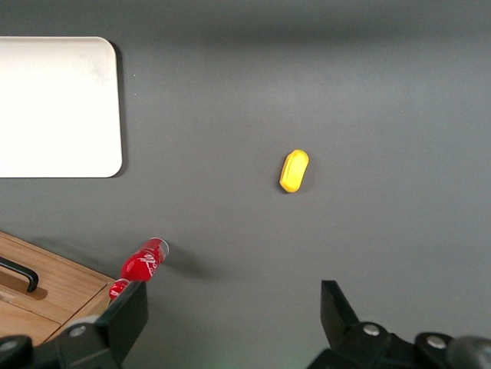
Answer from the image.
how far left or right do the fingers have to go to be in line with the bottle @ (142, 264)
1. left 0.179 m
2. right 0.179 m
Answer: 1
What advance is still needed to bring the fingertips level with the bottle @ (142, 264)?
1. 0.487 m
2. 0.688 m
3. 0.244 m
4. 0.345 m
Answer: 4
